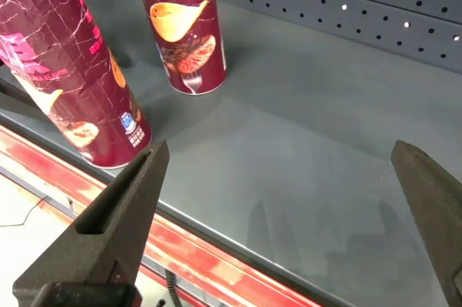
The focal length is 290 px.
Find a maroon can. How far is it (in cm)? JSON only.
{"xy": [41, 34], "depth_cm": 14.3}
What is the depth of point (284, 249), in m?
0.215
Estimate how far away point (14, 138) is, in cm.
28.3
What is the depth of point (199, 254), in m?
0.226
